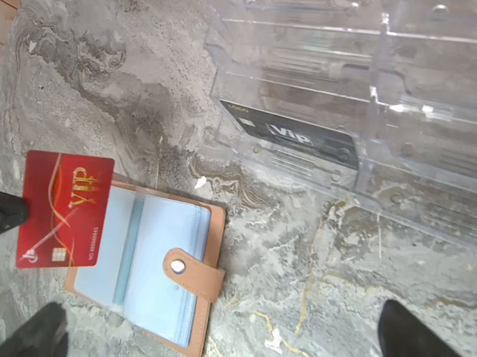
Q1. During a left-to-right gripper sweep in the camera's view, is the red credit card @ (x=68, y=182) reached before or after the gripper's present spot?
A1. before

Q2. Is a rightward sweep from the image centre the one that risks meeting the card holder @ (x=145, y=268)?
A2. no

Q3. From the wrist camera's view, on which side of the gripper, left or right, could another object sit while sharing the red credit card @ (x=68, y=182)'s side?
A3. left

